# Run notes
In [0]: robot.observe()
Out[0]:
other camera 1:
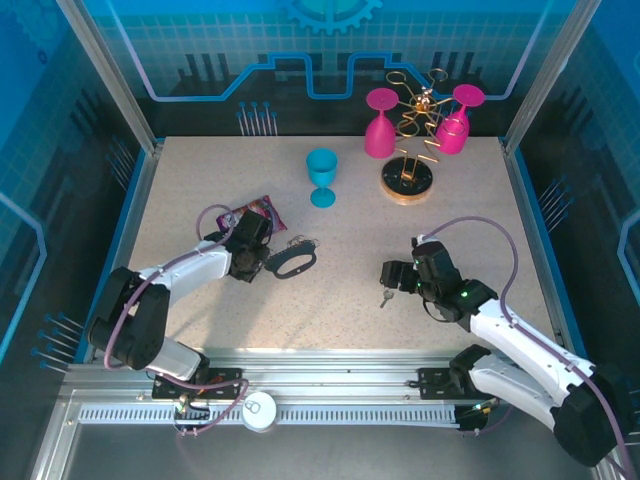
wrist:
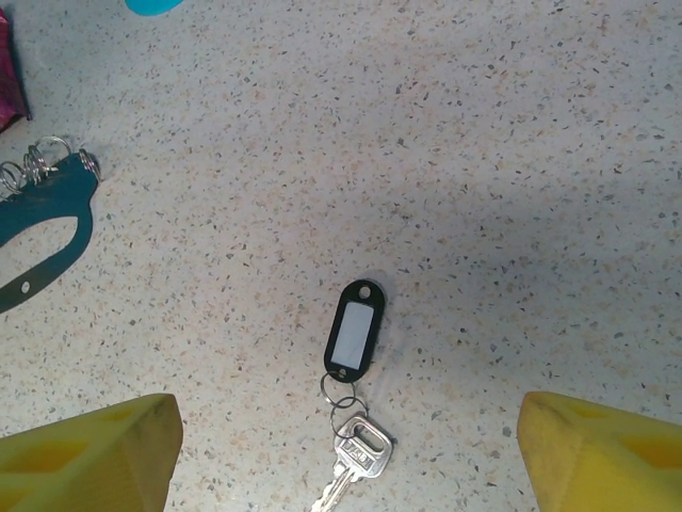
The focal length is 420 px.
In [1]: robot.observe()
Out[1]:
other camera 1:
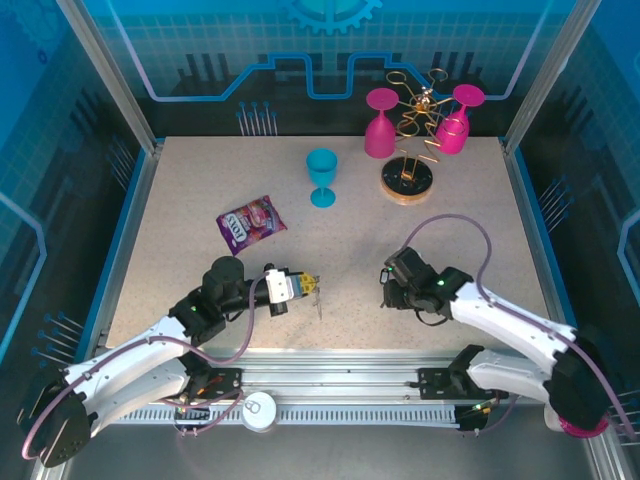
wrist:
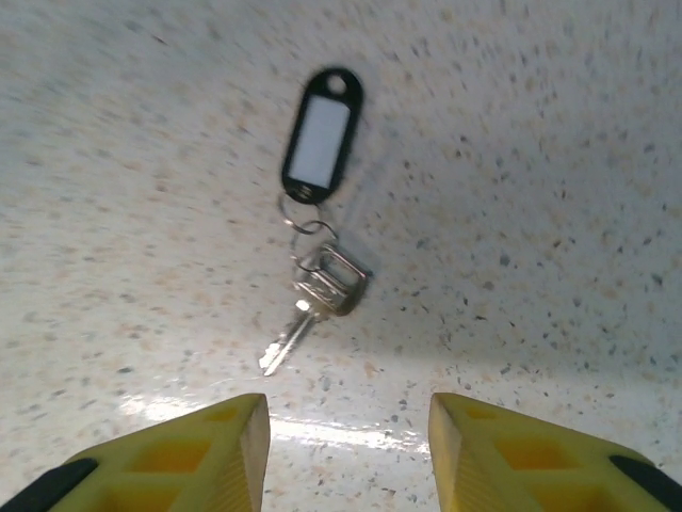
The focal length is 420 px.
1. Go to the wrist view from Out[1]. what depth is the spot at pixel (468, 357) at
14.7 centimetres, roughly.
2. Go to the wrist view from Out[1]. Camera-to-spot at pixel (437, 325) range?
Its depth is about 14.7 centimetres.
